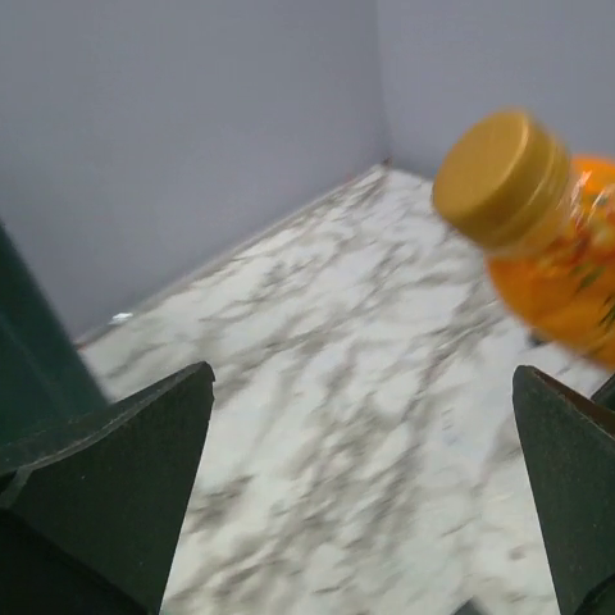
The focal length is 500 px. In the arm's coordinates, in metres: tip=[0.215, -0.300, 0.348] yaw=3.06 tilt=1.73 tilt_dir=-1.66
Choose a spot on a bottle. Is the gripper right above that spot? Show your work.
Bottle: at (592, 249)
Going straight down, the gripper lands: below the image
Gap right in the image ~ 0.070 m
Gap up in the image ~ 0.025 m
Image right, in the arm's axes = (cos(yaw), sin(yaw)) = (cos(3.06), sin(3.06)) = (-0.997, 0.082)
Image up, in the arm's axes = (-sin(yaw), cos(yaw)) = (-0.082, -0.997)
Move = gap right * image right + gap up * image up = 0.070 * (-0.997, 0.082) + 0.025 * (-0.082, -0.997) = (-0.072, -0.019) m
Target = tip + move = (0.215, -0.300) + (-0.072, -0.019) = (0.143, -0.319) m
Distance to move = sqrt((-0.072)**2 + (-0.019)**2) = 0.074 m
Lined up (within 0.02 m)? 0.074 >= 0.02, so no
